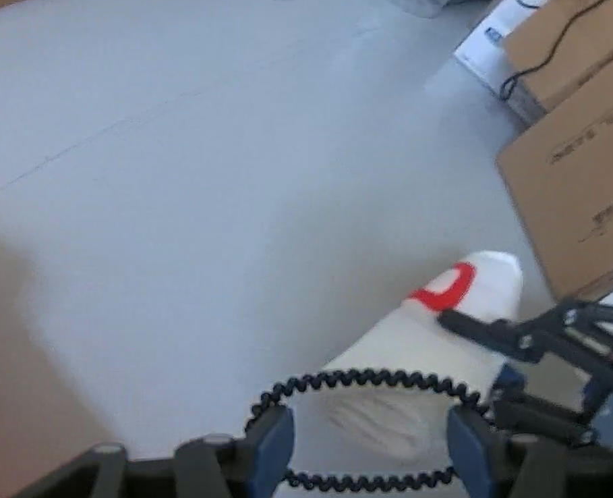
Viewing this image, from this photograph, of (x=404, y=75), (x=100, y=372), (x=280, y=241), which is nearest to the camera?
(x=100, y=372)

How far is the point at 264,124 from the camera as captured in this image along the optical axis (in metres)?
0.482

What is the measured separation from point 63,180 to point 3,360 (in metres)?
0.146

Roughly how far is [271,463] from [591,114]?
21.71 inches

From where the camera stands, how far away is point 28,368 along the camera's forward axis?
276mm

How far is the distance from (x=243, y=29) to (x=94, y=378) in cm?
43.2

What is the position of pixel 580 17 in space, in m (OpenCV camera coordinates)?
(0.324, -0.296, 0.499)

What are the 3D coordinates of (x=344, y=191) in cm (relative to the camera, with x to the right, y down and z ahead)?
(3.7, -5.6, 48.4)

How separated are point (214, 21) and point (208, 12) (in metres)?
0.019

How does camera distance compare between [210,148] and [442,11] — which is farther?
[442,11]

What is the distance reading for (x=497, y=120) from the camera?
73.0 cm

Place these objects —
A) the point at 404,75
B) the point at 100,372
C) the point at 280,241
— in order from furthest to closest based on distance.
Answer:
the point at 404,75 > the point at 280,241 > the point at 100,372

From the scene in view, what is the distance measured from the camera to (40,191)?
33.9 centimetres

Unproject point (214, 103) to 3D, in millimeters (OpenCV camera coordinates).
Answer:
(-92, -141, 467)

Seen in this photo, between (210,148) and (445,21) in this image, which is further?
(445,21)

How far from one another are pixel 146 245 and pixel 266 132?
7.07 inches

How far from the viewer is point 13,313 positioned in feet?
0.943

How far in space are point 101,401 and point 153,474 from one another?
23.0cm

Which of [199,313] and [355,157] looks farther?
[355,157]

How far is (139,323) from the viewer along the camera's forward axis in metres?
0.327

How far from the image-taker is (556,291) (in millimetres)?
521

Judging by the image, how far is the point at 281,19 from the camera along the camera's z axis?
600 millimetres

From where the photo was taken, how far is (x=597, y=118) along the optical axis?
19.13 inches
